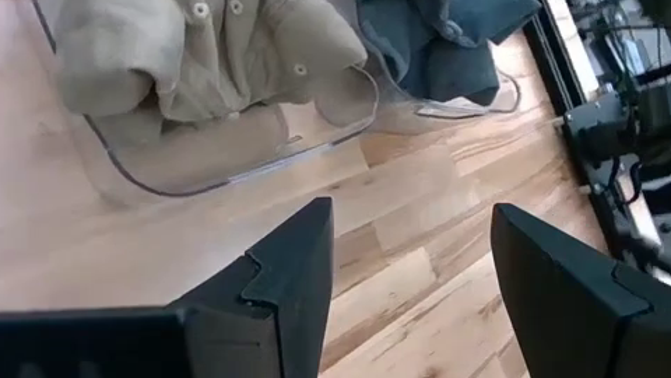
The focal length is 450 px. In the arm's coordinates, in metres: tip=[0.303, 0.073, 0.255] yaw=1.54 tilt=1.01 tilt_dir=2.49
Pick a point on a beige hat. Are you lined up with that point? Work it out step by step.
Beige hat: at (176, 18)
Spot straight below the gripper: (130, 298)
Error right in the picture ≈ -0.034 m, ignoring height (the point only appears right of the landing spot because of the viewpoint)
Error up in the picture ≈ 0.127 m
Picture right, in the arm's axes = (cos(yaw), sin(yaw)) = (cos(1.54), sin(1.54)) = (0.031, 1.000)
Picture up, in the arm's axes = (-sin(yaw), cos(yaw)) = (-1.000, 0.031)
Move = error right × picture right + error up × picture up = -0.034 × (0.031, 1.000) + 0.127 × (-1.000, 0.031) = (-0.128, -0.030) m
Goal = tip + move = (0.303, 0.073) + (-0.128, -0.030) = (0.175, 0.043) m
Length of the move = √((-0.128)² + (-0.030)²) = 0.131 m
Lined up (within 0.02 m)? 0.131 ≥ 0.02, so no
